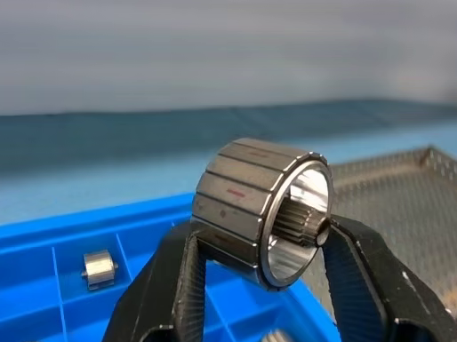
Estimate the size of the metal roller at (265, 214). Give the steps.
True size: about 3.7 cm
Edge pixels: (195, 198), (328, 229)
Size in pixels = sqrt((328 - 195)^2 + (229 - 198)^2) = 137 px
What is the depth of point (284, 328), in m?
0.27
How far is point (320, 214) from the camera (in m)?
0.10
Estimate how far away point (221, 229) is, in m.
0.09
